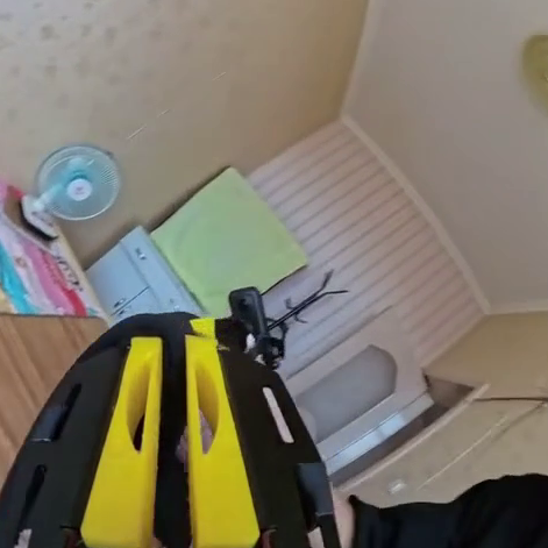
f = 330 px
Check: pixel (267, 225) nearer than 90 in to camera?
no
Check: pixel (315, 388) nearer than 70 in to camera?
no
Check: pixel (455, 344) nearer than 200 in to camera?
yes
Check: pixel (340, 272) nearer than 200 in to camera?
yes
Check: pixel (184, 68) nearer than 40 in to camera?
no
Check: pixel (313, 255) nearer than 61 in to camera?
no
